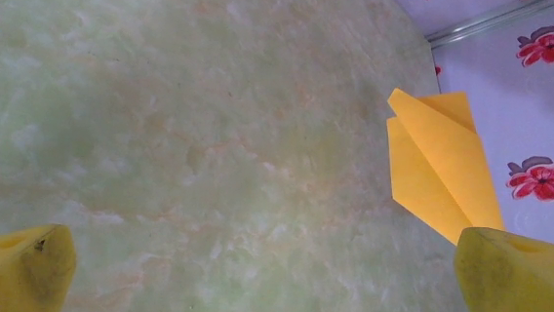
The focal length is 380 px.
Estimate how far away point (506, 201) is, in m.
0.74
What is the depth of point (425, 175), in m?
0.39
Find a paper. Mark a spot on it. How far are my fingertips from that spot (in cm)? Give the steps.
Where the fingertips would meet: at (263, 221), depth ≈ 9.5 cm
Paper: at (438, 163), depth ≈ 37.7 cm
Forward = object depth - fingertip depth = 37.7 - 9.5 = 28.2 cm
Right of the fingertips ≈ 17.6 cm
Down from the fingertips ≈ 3.1 cm
Total distance = √(forward² + right² + down²) = √(28.2² + 17.6² + 3.1²) = 33.4 cm
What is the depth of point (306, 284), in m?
0.33
